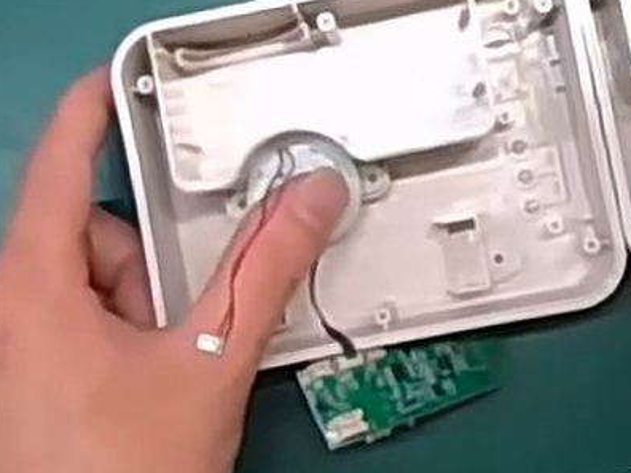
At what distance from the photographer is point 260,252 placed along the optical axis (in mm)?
316

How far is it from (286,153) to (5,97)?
0.103m

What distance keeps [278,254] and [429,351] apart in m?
0.062

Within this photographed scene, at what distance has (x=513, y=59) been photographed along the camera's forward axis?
364 millimetres

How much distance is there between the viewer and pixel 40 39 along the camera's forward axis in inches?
15.19

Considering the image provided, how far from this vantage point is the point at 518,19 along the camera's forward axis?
362 millimetres

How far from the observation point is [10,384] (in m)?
0.305

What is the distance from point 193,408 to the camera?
30.3 cm

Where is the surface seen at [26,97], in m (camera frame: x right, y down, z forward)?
(-0.090, -0.043, 0.384)

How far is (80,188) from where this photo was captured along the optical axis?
0.331m

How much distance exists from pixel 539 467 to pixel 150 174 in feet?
0.469

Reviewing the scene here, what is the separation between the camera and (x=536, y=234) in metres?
0.362

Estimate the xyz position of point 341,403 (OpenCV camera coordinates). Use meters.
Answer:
(0.007, 0.044, 0.332)

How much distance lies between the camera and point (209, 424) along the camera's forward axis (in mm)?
308

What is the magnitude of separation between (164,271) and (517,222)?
0.105 meters

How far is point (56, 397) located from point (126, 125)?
0.078m

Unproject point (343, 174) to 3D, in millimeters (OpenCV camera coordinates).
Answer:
(8, -17, 344)
